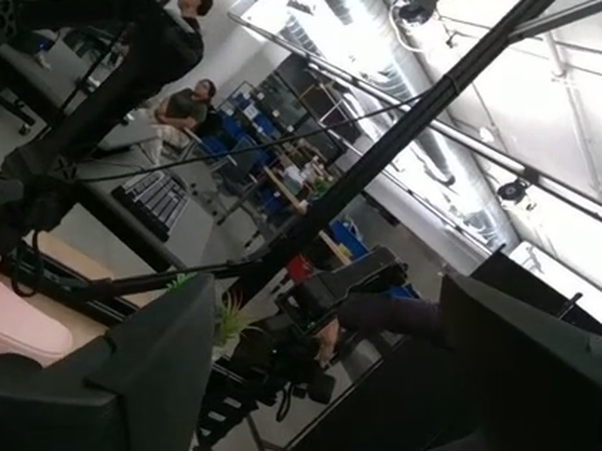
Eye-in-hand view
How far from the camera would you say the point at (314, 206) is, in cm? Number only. 82.9
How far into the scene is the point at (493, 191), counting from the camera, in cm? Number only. 509.0
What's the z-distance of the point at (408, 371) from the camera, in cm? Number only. 265.4
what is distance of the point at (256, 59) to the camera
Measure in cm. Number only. 491.7
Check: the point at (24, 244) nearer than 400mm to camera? No
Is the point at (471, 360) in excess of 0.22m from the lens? No
